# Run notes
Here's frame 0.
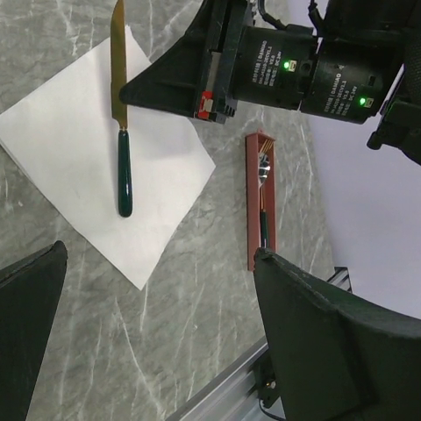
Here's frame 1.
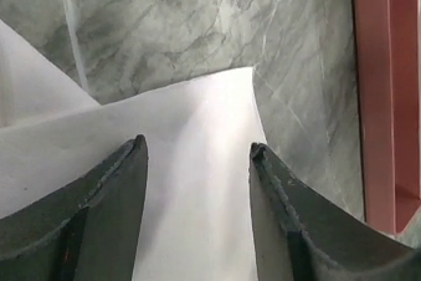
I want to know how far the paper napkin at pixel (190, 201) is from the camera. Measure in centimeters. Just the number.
17.1
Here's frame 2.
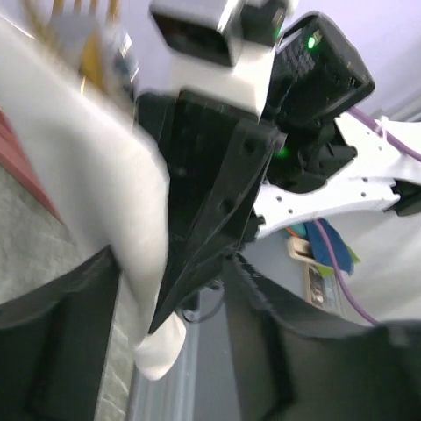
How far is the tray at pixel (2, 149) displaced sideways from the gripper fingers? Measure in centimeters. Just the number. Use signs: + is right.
-21.7
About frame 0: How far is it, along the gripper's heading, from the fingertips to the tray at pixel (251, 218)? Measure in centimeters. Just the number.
23.0
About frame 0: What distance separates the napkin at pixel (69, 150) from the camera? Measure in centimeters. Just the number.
31.4
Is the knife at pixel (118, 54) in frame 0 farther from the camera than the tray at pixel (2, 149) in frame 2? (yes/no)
no
